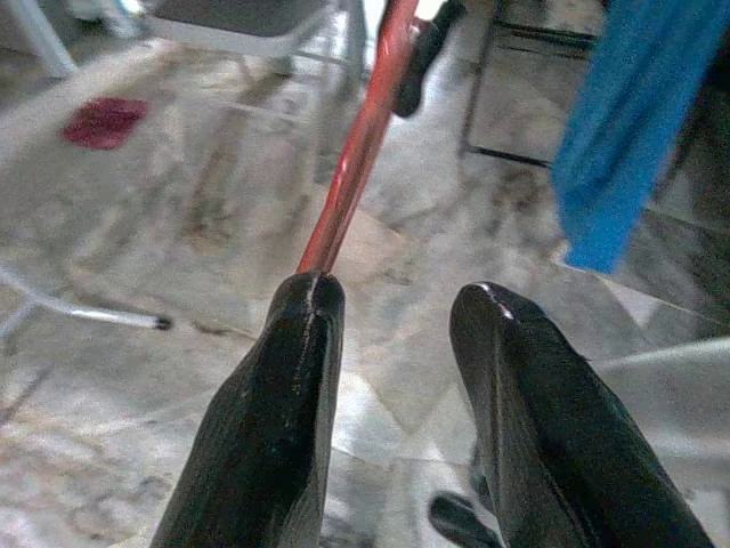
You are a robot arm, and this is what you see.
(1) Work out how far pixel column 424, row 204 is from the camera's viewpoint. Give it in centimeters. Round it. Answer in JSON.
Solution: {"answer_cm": 126}
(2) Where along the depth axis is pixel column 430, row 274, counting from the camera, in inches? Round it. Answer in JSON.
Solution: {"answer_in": 44}
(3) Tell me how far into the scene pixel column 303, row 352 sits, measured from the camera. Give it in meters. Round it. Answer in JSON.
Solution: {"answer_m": 0.07}
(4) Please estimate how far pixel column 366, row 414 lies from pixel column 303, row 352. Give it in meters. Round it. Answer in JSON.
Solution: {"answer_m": 0.87}
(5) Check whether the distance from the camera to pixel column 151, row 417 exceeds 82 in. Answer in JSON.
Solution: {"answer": false}
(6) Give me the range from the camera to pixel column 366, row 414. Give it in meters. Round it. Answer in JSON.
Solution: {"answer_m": 0.89}
